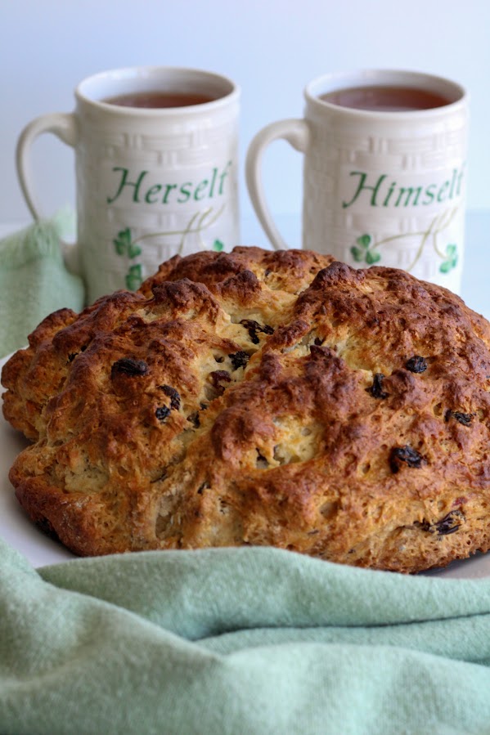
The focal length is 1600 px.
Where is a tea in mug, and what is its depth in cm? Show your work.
Location: (386, 98)
Opposite edges: (321, 96), (450, 100)
Apparent span = sqrt((450 - 321)^2 + (100 - 96)^2) = 129 px
Physical span: about 6.5 cm
Distance from the camera = focal length * physical span / apparent span = 1600 * 6.5 / 129 = 80.6 cm
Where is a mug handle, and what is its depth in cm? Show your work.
Location: (24, 164)
Opposite edges: (42, 115), (71, 271)
Apparent span = sqrt((71 - 42)^2 + (271 - 115)^2) = 159 px
Physical span: about 8.0 cm
Distance from the camera = focal length * physical span / apparent span = 1600 * 8.0 / 159 = 80.5 cm
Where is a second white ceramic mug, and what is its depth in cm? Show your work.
Location: (145, 172)
Opposite edges: (91, 301), (187, 69)
Apparent span = sqrt((187 - 91)^2 + (301 - 69)^2) = 251 px
Physical span: about 12.1 cm
Distance from the camera = focal length * physical span / apparent span = 1600 * 12.1 / 251 = 77.1 cm
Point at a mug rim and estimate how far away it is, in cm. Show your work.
Location: (153, 76)
Opposite edges: (74, 91), (240, 89)
Apparent span = sqrt((240 - 74)^2 + (91 - 89)^2) = 166 px
Physical span: about 8.2 cm
Distance from the camera = focal length * physical span / apparent span = 1600 * 8.2 / 166 = 79.0 cm
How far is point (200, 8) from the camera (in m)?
0.947
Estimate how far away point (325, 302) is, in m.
0.590
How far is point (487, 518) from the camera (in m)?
0.558
